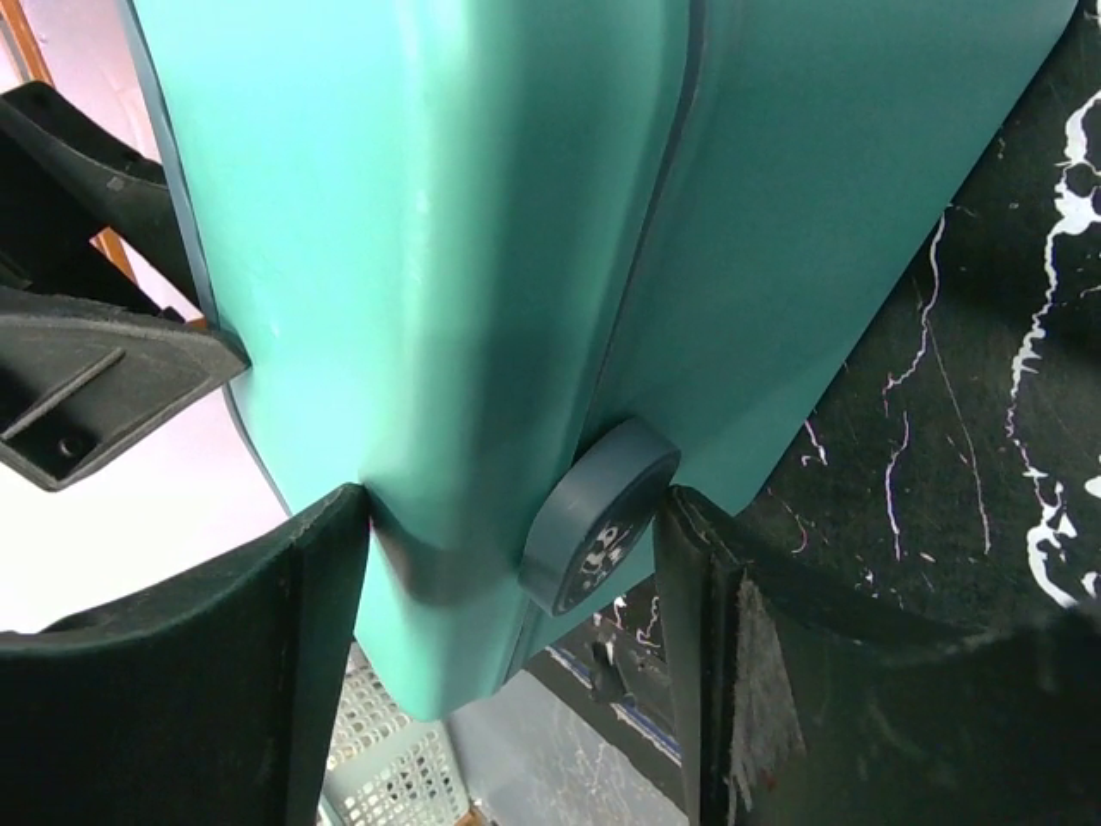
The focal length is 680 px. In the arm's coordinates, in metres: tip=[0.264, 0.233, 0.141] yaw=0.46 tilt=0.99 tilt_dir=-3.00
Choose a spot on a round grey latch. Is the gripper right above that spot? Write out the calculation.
Round grey latch: at (597, 511)
Where the gripper would land: (515, 495)
Offset right in the picture ≈ 0.029 m
Offset up in the picture ≈ 0.019 m (measured in the arm's xy plane; from this camera angle, the point appears below the landing spot)
Picture right, in the arm's axes = (cos(yaw), sin(yaw)) = (cos(0.46), sin(0.46)) = (0.896, 0.444)
Picture up, in the arm's axes = (-sin(yaw), cos(yaw)) = (-0.444, 0.896)
Move = offset right × picture right + offset up × picture up = 0.029 × (0.896, 0.444) + 0.019 × (-0.444, 0.896) = (0.018, 0.030) m
New position = tip + move = (0.264, 0.233) + (0.018, 0.030) = (0.282, 0.263) m
Length of the move = √(0.018² + 0.030²) = 0.035 m
Lined up (within 0.02 m)? 0.035 ≥ 0.02, so no
